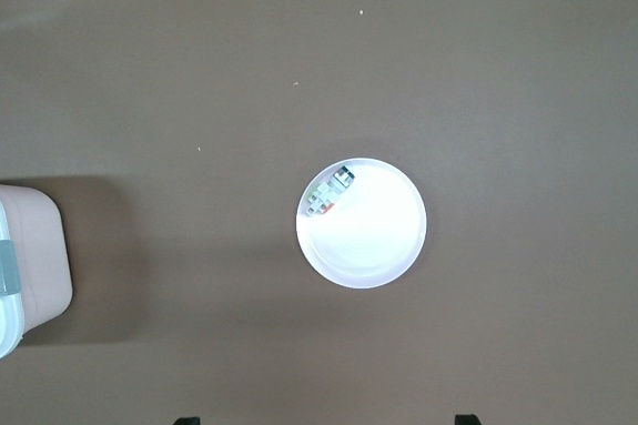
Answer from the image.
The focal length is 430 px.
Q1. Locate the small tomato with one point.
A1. not in frame

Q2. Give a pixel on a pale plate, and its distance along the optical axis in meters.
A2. x=365, y=245, 0.629 m

